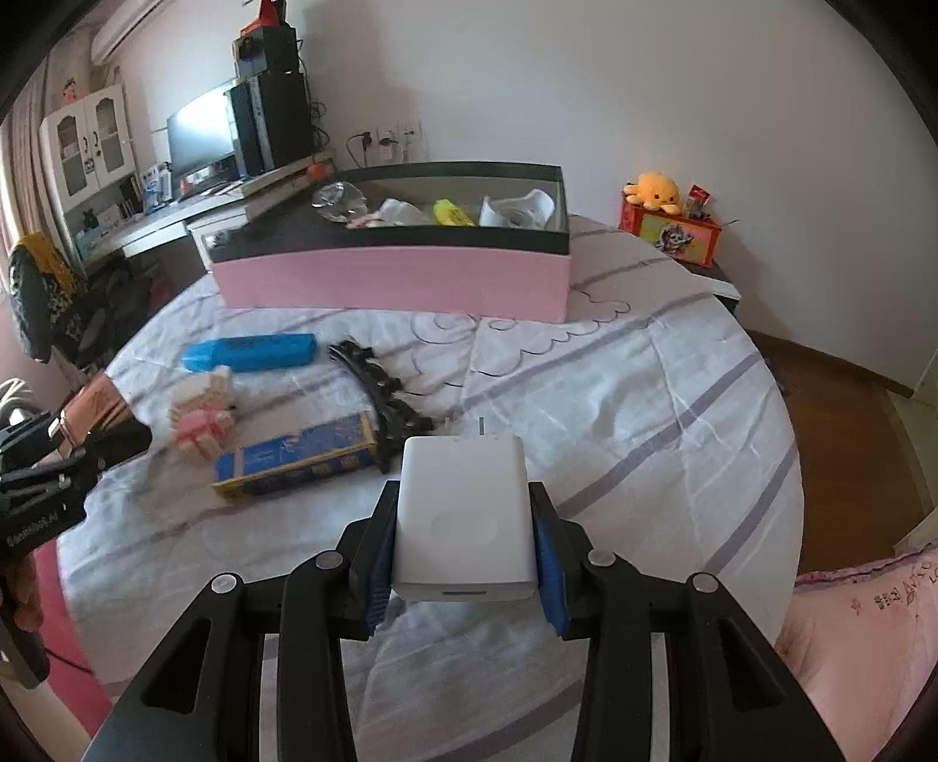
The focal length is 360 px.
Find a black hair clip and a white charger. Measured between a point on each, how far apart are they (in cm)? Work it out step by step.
Black hair clip: pixel (398, 421), depth: about 15.3 cm
White charger: pixel (464, 543), depth: about 8.9 cm
Gap in the image plane: about 3.9 cm
Depth gap = 15.3 - 8.9 = 6.4 cm
Straight-line distance = sqrt(gap in the image plane^2 + depth gap^2) = sqrt(3.9^2 + 6.4^2) = 7.5 cm
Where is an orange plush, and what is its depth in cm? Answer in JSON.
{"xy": [656, 191], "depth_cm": 84.3}
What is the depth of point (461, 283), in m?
0.207
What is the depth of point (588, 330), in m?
0.203
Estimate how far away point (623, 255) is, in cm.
27.6
